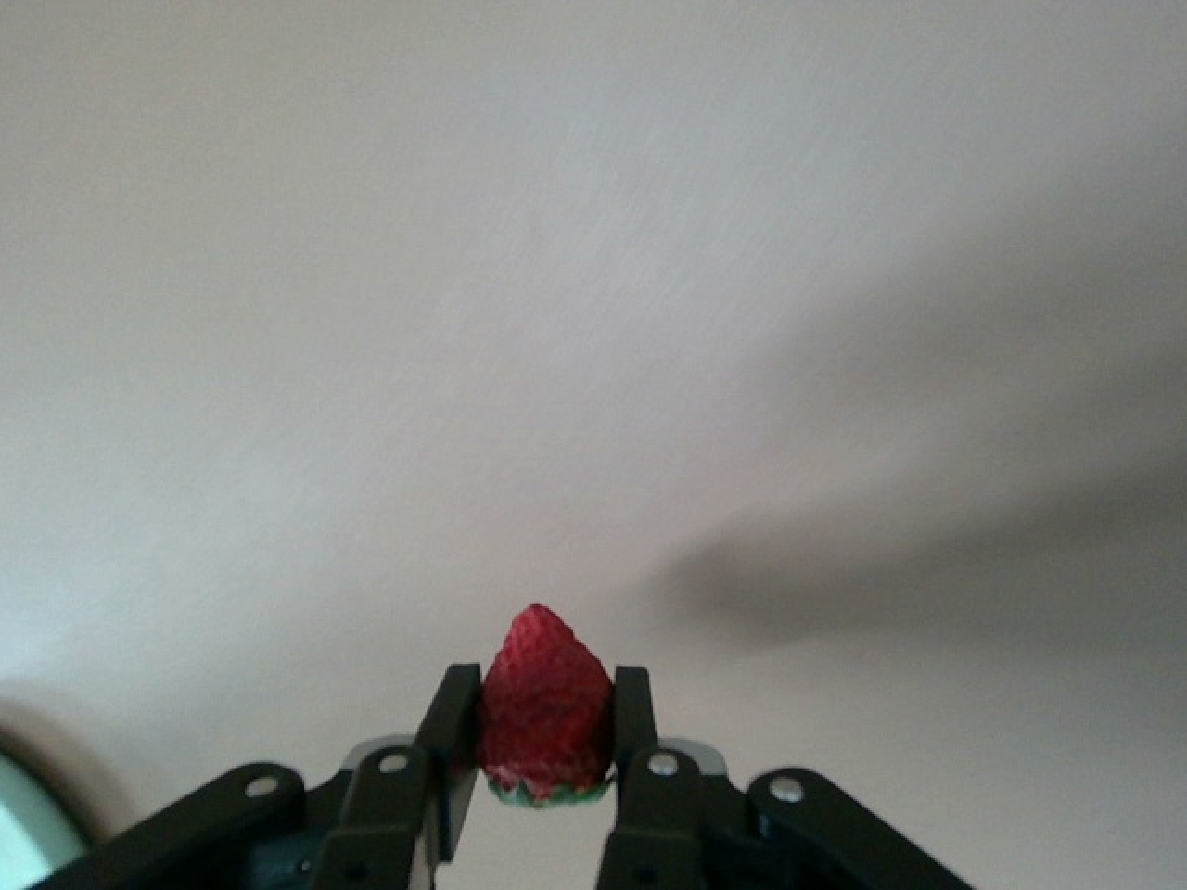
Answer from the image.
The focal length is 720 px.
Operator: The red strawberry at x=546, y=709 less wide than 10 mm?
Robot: no
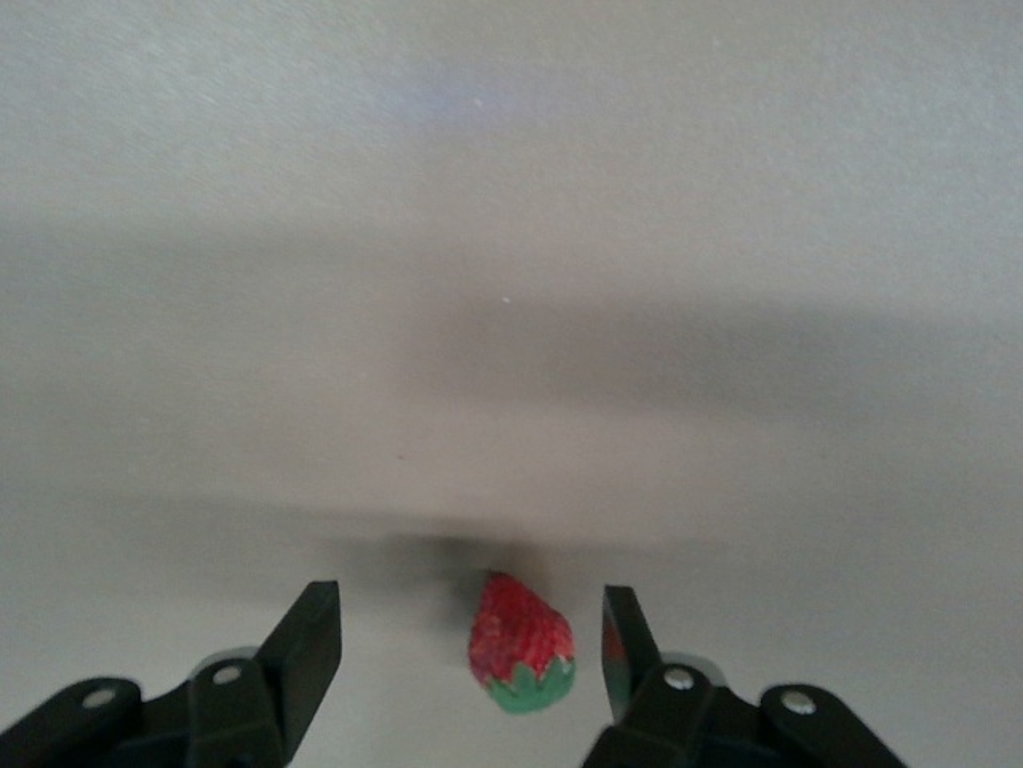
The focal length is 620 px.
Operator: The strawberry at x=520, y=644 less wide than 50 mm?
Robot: yes
